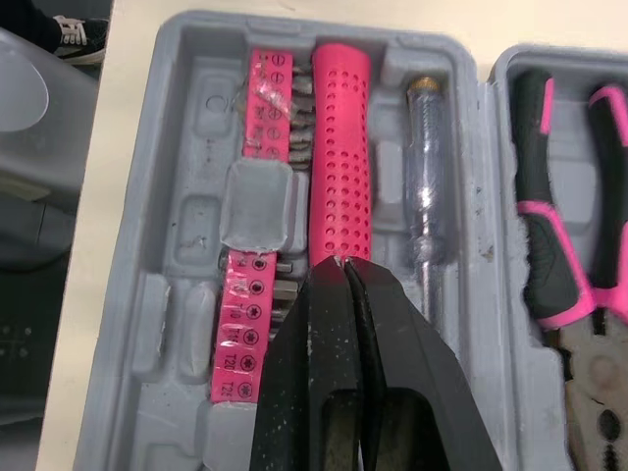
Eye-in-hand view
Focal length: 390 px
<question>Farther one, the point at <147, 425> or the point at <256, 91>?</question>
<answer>point at <256, 91></answer>
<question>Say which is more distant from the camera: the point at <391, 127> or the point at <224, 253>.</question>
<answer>point at <391, 127></answer>
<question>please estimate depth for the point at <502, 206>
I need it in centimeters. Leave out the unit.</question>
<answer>13.1</answer>
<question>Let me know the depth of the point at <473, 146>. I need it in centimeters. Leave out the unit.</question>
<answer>13.4</answer>
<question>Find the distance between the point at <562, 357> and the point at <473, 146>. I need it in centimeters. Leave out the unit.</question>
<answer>7.7</answer>
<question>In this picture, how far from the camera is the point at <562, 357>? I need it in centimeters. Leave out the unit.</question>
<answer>12.6</answer>
